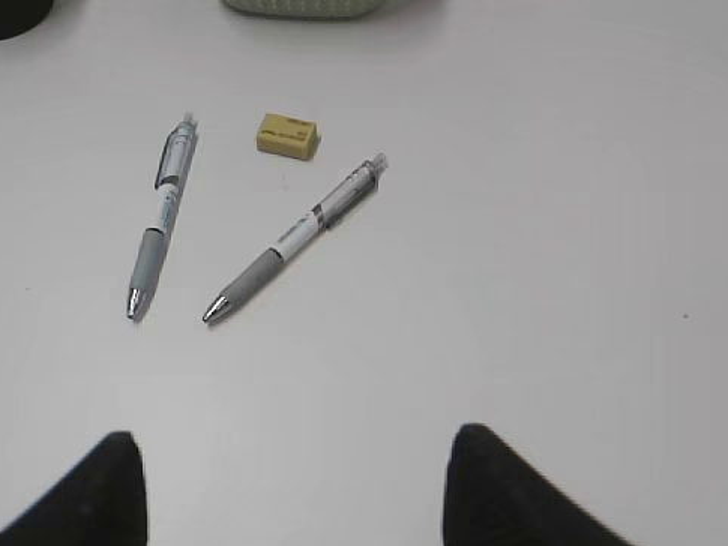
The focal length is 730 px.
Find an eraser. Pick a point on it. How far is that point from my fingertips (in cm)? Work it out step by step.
Where the fingertips would meet: pixel (297, 485), depth ≈ 12.1 cm
Eraser: pixel (282, 135), depth ≈ 43.4 cm
Forward = object depth - fingertip depth = 43.4 - 12.1 = 31.3 cm
Right of the fingertips ≈ -1.2 cm
Down from the fingertips ≈ -14.1 cm
Distance = √(forward² + right² + down²) = √(31.3² + (-1.2)² + (-14.1)²) = 34.4 cm
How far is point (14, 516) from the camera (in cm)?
33.6
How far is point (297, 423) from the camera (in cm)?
35.1
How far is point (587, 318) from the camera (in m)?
0.37
